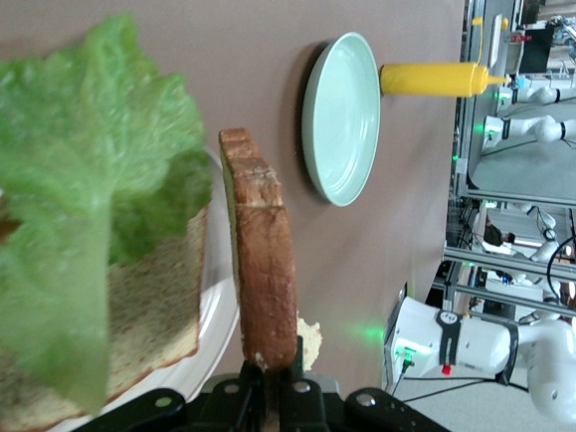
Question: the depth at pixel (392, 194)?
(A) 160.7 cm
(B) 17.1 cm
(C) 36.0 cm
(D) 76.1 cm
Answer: D

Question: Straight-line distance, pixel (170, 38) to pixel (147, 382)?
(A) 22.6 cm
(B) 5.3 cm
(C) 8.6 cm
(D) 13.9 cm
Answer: A

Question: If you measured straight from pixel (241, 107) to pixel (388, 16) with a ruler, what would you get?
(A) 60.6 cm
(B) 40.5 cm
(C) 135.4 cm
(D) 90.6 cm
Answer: B

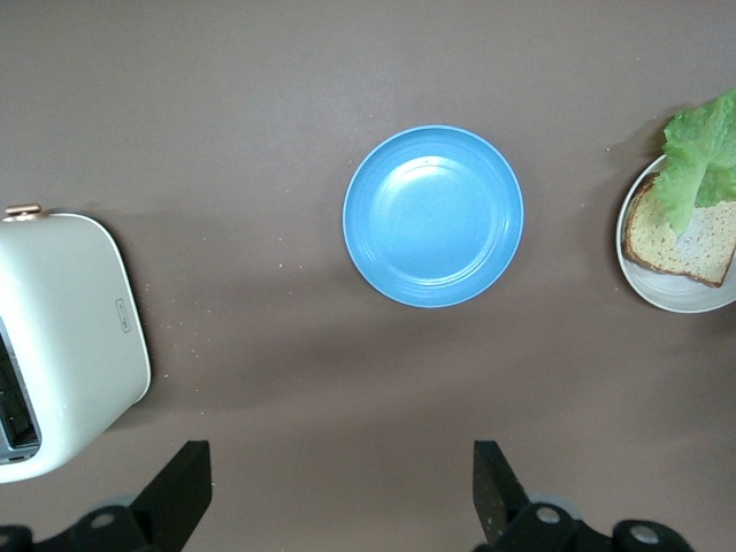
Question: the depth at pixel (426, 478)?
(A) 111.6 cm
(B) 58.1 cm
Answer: B

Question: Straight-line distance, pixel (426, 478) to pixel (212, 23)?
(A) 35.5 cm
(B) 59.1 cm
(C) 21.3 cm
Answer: B

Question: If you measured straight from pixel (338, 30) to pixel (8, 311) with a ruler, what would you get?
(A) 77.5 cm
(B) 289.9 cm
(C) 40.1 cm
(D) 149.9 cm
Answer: C

